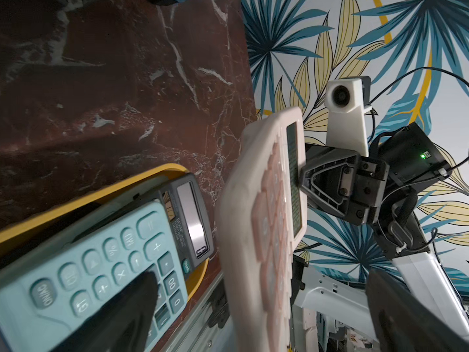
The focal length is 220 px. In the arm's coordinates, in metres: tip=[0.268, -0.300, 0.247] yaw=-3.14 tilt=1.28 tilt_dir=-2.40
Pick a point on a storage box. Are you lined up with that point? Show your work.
Storage box: pixel (50, 212)
Spot straight below the gripper: (61, 255)
Offset right in the picture: about -0.002 m
Offset up in the picture: about 0.026 m
Picture right, in the arm's axes = (cos(yaw), sin(yaw)) = (cos(-3.14), sin(-3.14)) = (-1.000, -0.002)
Picture up, in the arm's axes = (-sin(yaw), cos(yaw)) = (0.002, -1.000)
Move = offset right * picture right + offset up * picture up = -0.002 * (-1.000, -0.002) + 0.026 * (0.002, -1.000) = (0.002, -0.026) m
Target = tip + move = (0.268, -0.300) + (0.002, -0.026) = (0.270, -0.326) m
Length of the move = sqrt(0.002^2 + (-0.026)^2) = 0.026 m
Lined up (within 0.02 m)? 0.026 >= 0.02, so no
